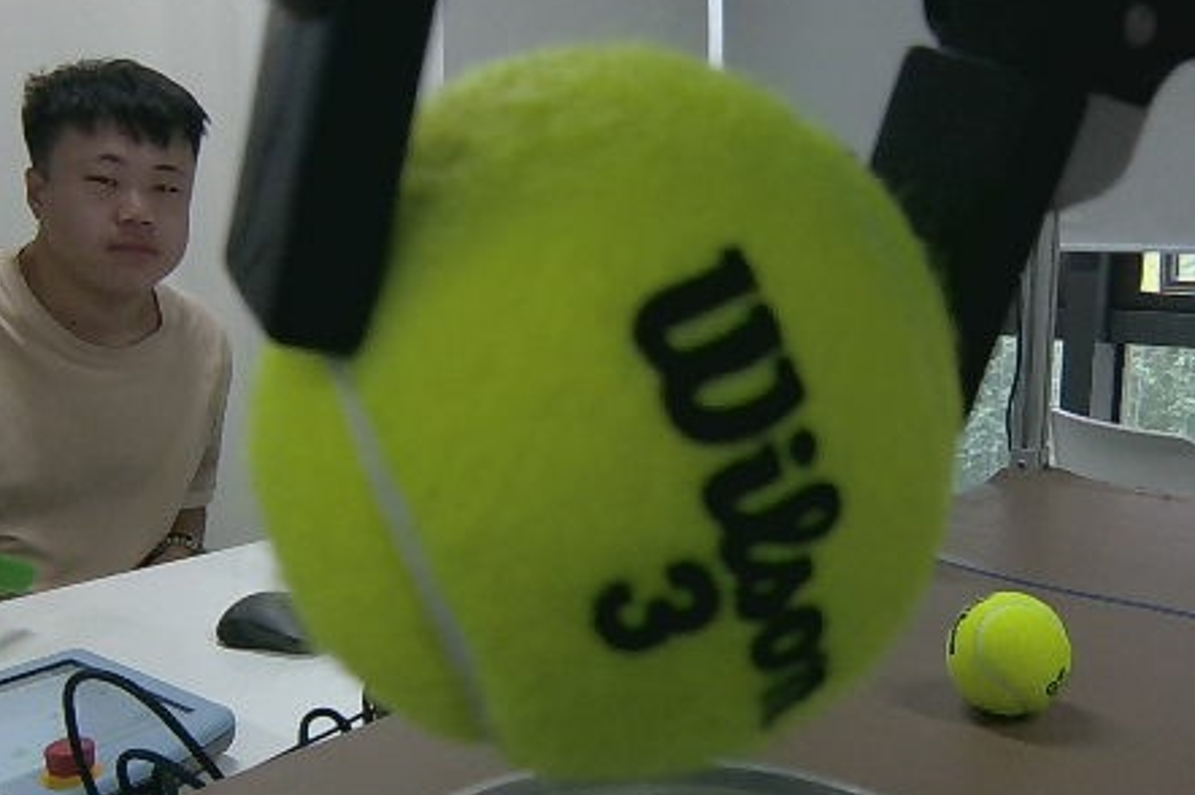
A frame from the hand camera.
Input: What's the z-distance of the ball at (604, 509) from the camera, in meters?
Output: Roughly 0.159 meters from the viewpoint.
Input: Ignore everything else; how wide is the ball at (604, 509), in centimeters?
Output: Probably around 8.5 centimeters.
